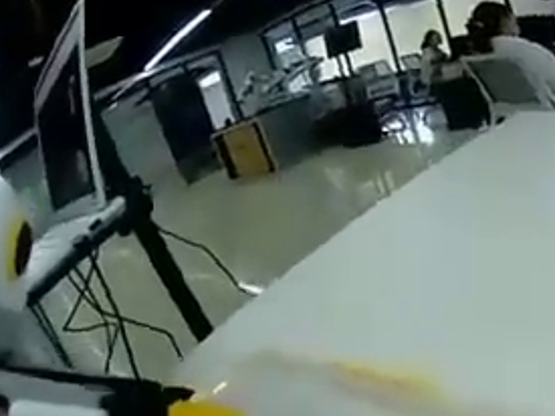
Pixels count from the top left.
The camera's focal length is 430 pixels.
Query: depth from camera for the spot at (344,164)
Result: Approximately 389.4cm.
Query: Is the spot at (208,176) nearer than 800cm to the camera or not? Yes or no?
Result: Yes.
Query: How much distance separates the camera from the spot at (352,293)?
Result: Approximately 37.0cm.
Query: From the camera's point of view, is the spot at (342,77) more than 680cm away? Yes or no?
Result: No.
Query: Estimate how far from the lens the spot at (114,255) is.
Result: Approximately 392.1cm.
